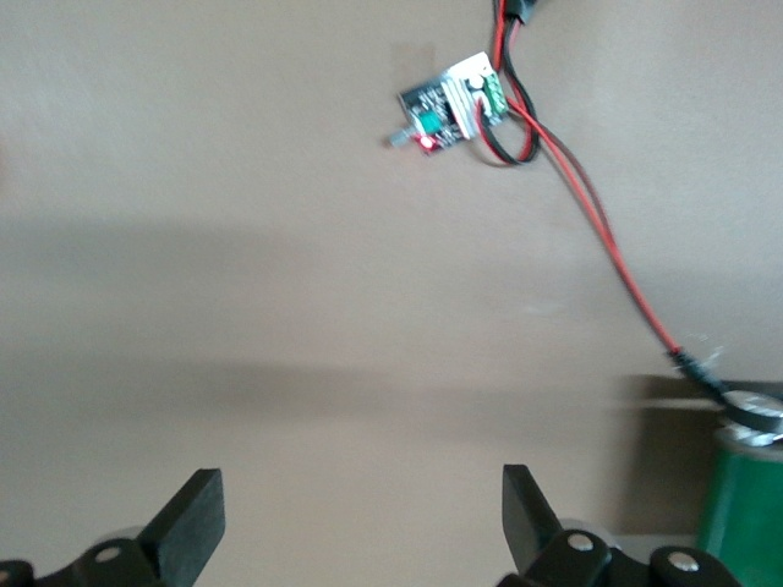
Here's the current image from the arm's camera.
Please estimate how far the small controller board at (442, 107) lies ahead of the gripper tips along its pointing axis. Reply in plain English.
Projected onto the approach axis, the distance from the fingertips to the small controller board at (442, 107) comes to 95mm.
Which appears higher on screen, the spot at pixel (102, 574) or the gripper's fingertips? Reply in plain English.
In the image, the gripper's fingertips appear higher than the spot at pixel (102, 574).
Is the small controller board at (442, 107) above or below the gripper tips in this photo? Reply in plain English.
In the photo, the small controller board at (442, 107) is above the gripper tips.
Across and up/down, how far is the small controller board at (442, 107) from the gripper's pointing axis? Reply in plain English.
Aligning the claw with the small controller board at (442, 107) in the gripper's frame takes 34mm right and 154mm up.
